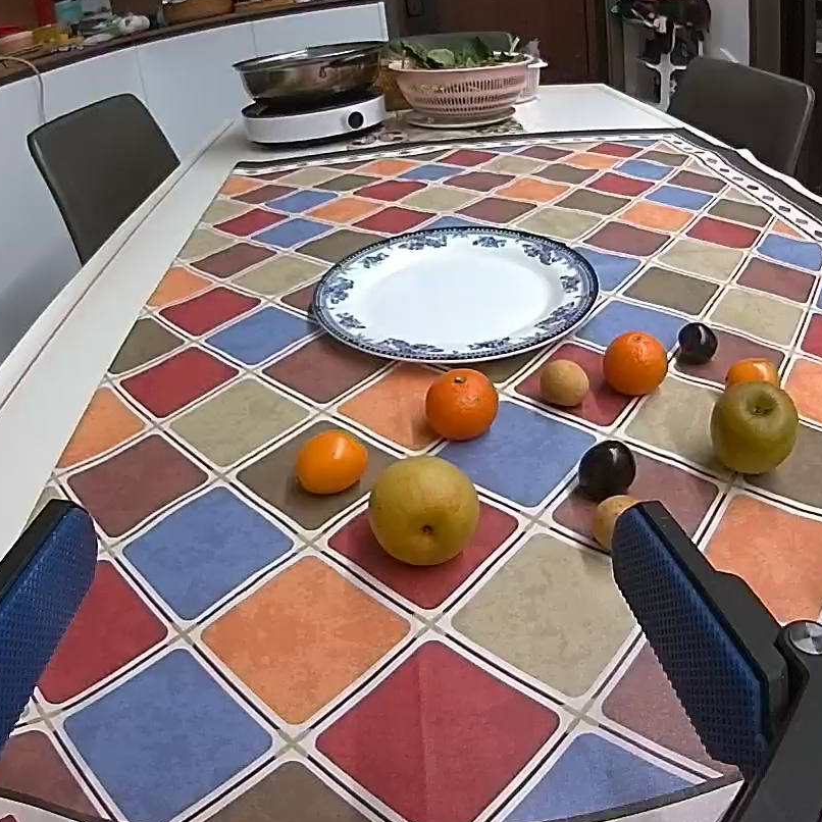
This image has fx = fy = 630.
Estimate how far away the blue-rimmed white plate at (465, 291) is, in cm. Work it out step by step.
Physical span ≈ 21.5 cm
Edge pixels: (315, 294), (597, 294)
Span in the image = 597 − 315 = 282 px
Depth = focal length × physical span ÷ span in the image = 630 × 21.5 ÷ 282 = 48.0 cm
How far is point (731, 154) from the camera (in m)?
0.76
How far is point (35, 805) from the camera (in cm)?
17.0
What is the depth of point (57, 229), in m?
1.42
